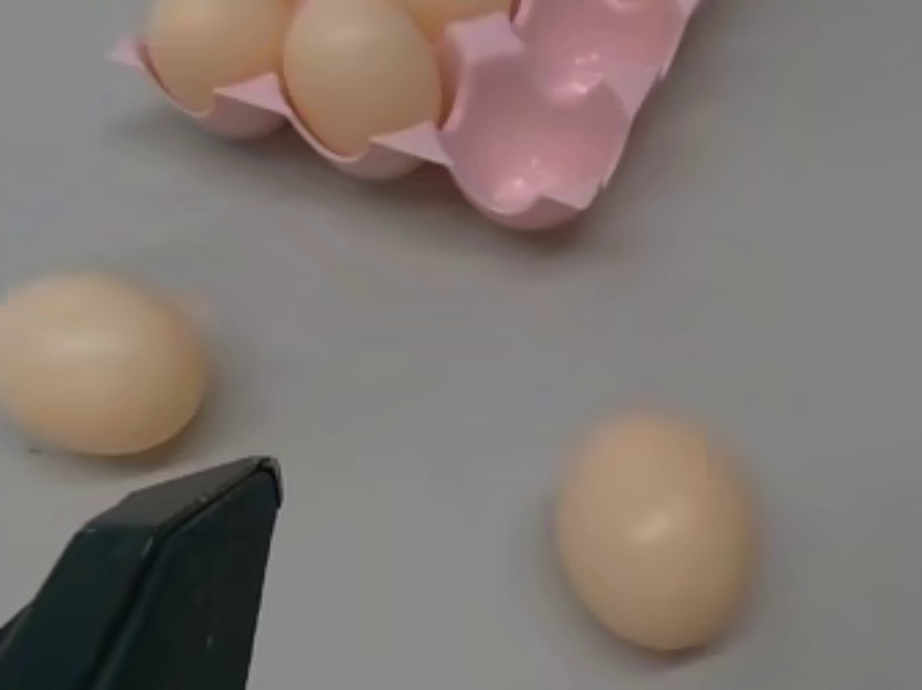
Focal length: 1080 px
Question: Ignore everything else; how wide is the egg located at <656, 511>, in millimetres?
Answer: 38 mm.

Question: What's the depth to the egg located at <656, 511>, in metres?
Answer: 0.197 m.

